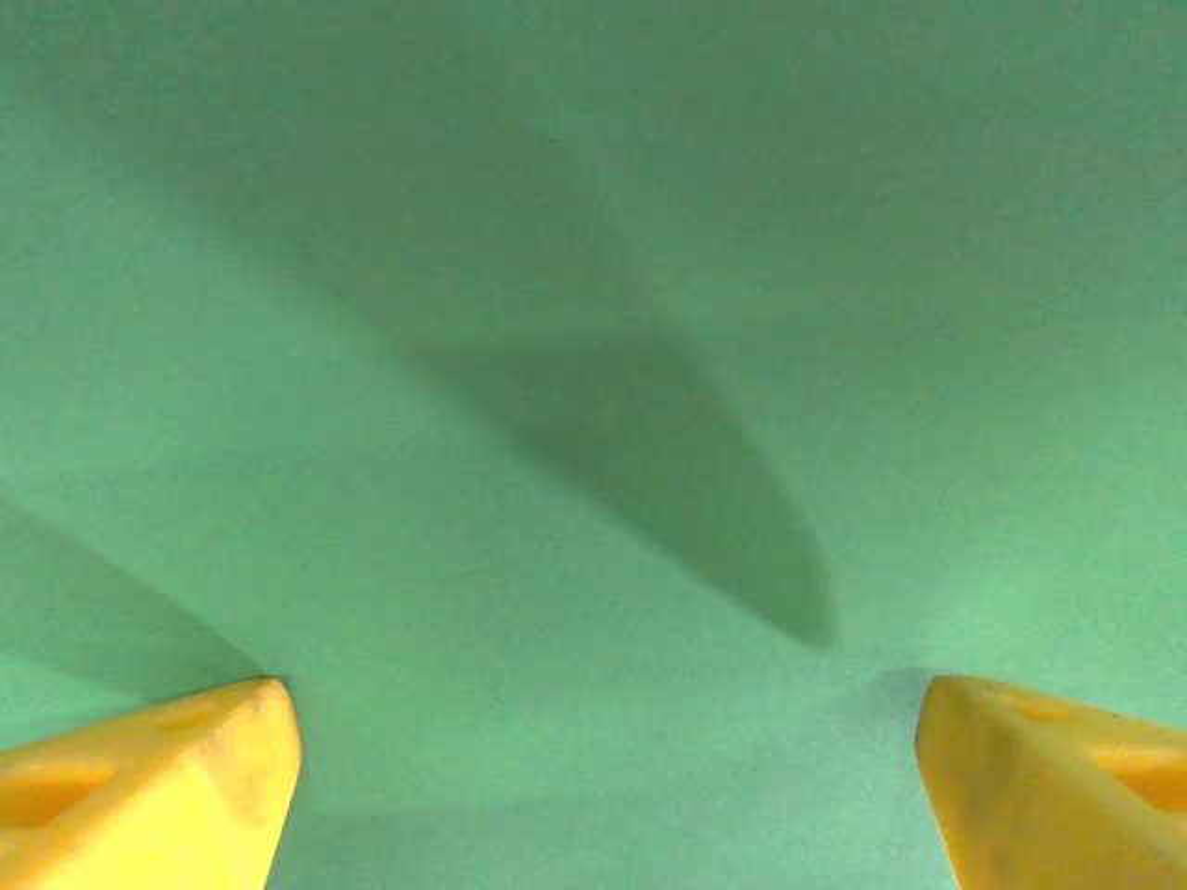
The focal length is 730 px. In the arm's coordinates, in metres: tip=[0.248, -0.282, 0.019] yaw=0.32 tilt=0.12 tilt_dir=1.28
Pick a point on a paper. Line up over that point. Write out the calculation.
Paper: pixel (594, 371)
Where the gripper would land: (604, 698)
Gap right in the picture ≈ 0.000 m
Gap up in the picture ≈ 0.044 m
Picture right, in the arm's axes = (cos(yaw), sin(yaw)) = (cos(0.32), sin(0.32)) = (0.949, 0.315)
Picture up, in the arm's axes = (-sin(yaw), cos(yaw)) = (-0.315, 0.949)
Move = gap right × picture right + gap up × picture up = 0.000 × (0.949, 0.315) + 0.044 × (-0.315, 0.949) = (-0.014, 0.042) m
Goal = tip + move = (0.248, -0.282) + (-0.014, 0.042) = (0.234, -0.240) m
Distance to move = √((-0.014)² + 0.042²) = 0.044 m
Lined up already (within 0.02 m)? 0.044 ≥ 0.02, so no
